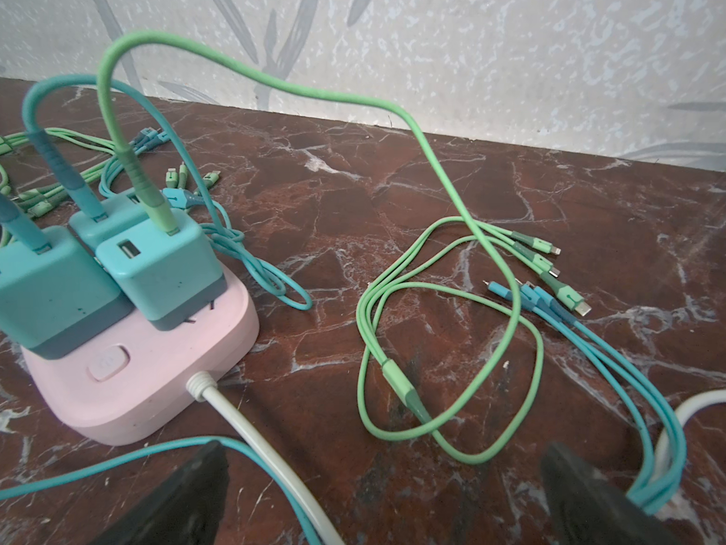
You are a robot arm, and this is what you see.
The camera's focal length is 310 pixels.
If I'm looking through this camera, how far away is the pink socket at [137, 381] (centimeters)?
~15.5 cm

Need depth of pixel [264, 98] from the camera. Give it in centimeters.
~45.6 cm

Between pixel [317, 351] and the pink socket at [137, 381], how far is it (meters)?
~0.089 m

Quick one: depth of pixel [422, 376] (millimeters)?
~186 mm

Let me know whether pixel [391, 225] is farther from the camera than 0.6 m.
No

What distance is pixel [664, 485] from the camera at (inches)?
~5.2 in

